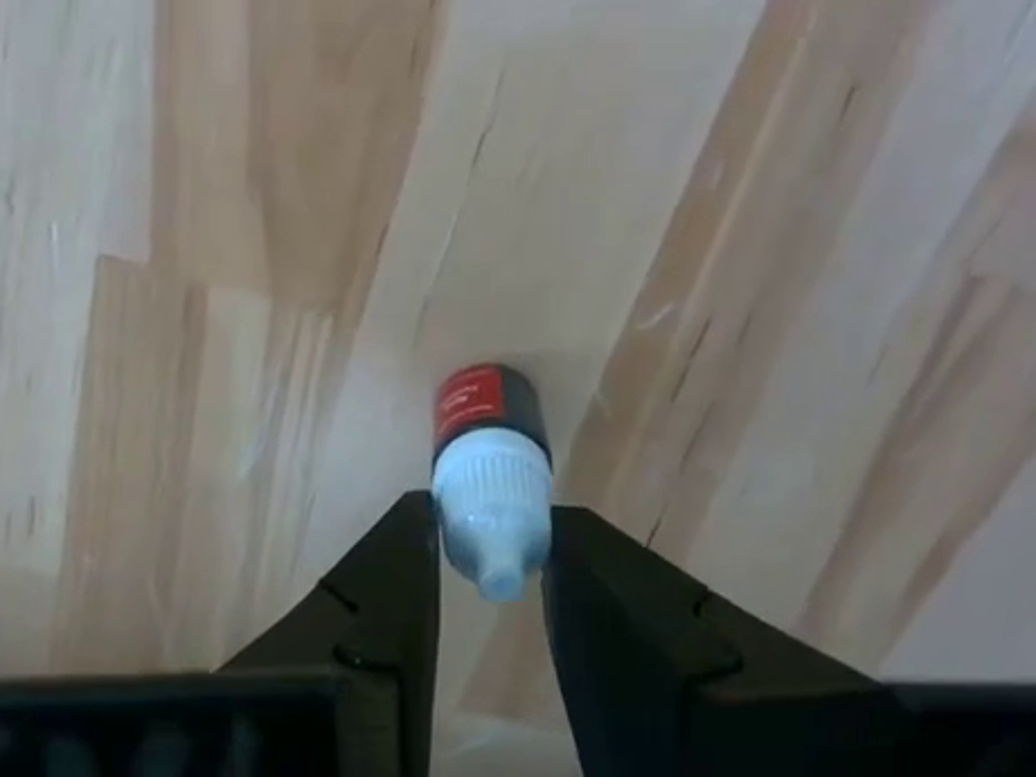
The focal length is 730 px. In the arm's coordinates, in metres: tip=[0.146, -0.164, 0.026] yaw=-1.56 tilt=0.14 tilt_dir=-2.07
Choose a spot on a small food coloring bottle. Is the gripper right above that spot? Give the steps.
Small food coloring bottle: pixel (487, 417)
Going straight down, the gripper lands at: (499, 528)
Offset right in the picture: about 0.000 m
Offset up in the picture: about 0.015 m
Picture right, in the arm's axes = (cos(yaw), sin(yaw)) = (cos(-1.56), sin(-1.56)) = (0.011, -1.000)
Picture up, in the arm's axes = (-sin(yaw), cos(yaw)) = (1.000, 0.011)
Move = offset right * picture right + offset up * picture up = 0.000 * (0.011, -1.000) + 0.015 * (1.000, 0.011) = (0.015, 0.000) m
New position = tip + move = (0.146, -0.164) + (0.015, 0.000) = (0.161, -0.164) m
Length of the move = sqrt(0.015^2 + 0.000^2) = 0.015 m
Lined up (within 0.02 m)? 0.015 < 0.02, so yes
